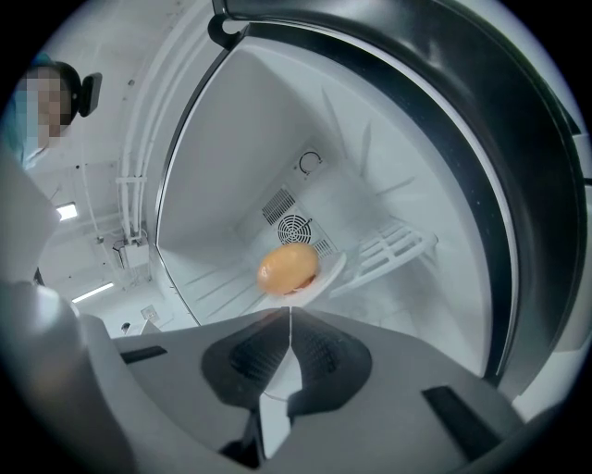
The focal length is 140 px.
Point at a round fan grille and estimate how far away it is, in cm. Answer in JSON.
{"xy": [292, 230], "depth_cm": 31.2}
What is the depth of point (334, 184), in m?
0.257
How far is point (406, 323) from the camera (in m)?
0.185
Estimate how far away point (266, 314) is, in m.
0.096
